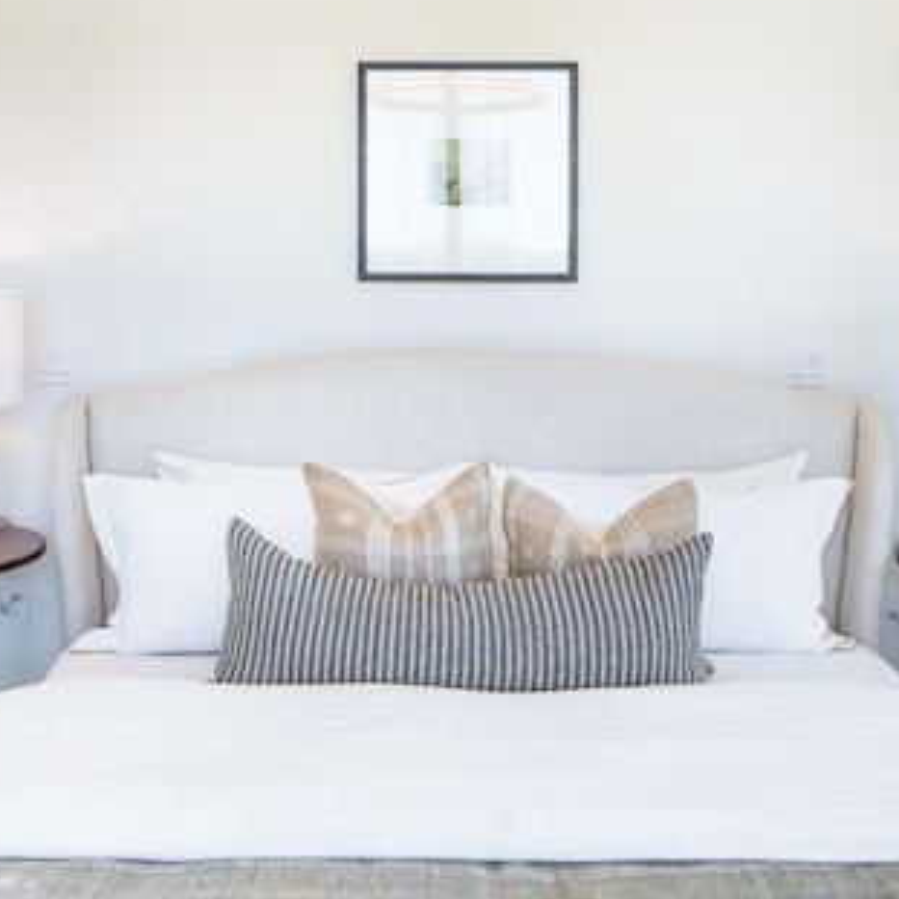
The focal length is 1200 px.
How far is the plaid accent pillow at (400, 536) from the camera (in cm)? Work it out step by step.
Edges: (313, 524), (492, 523)
Actual size ≈ 36.9 cm
Size in pixels = √((492 − 313)² + (524 − 523)²) = 179 px
Depth = focal length × actual size ÷ size in pixels = 1200 × 36.9 ÷ 179 = 247.4 cm
